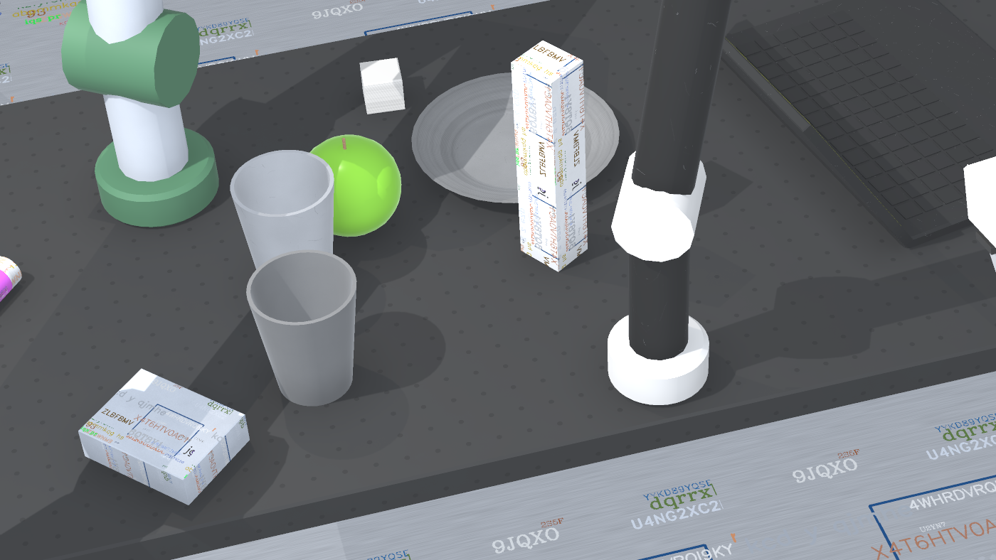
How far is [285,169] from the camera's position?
160.2 cm

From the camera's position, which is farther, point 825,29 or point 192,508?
point 825,29

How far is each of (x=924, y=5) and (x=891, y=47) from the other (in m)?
0.07

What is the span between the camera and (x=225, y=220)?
169.8 centimetres

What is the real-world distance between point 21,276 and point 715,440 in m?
1.19

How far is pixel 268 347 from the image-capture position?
4.932ft

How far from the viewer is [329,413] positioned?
5.025ft

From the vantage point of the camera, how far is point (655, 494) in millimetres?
2552

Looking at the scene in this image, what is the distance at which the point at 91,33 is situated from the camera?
1600mm

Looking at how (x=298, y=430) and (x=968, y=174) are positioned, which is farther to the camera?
(x=298, y=430)

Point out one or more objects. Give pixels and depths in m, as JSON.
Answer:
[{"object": "cup", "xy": [311, 345], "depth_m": 1.484}]

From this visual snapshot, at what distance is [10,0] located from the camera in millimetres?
3404

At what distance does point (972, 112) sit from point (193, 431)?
0.71 m

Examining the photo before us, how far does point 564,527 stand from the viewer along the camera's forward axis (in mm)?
2520

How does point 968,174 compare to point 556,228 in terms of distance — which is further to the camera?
point 556,228

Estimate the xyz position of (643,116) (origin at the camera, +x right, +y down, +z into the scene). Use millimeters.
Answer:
(97, -109, 1376)

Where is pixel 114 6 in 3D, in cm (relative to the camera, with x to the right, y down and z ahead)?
(-29.2, -20.8, 157.4)

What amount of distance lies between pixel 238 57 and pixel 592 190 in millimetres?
1653
